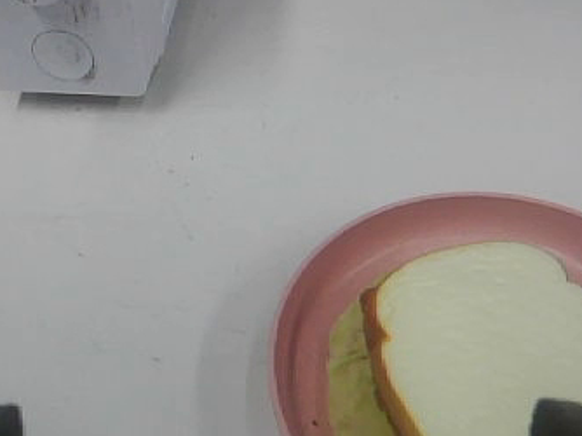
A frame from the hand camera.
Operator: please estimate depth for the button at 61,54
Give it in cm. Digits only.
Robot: 51.3
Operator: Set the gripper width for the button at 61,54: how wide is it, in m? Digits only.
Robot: 0.035
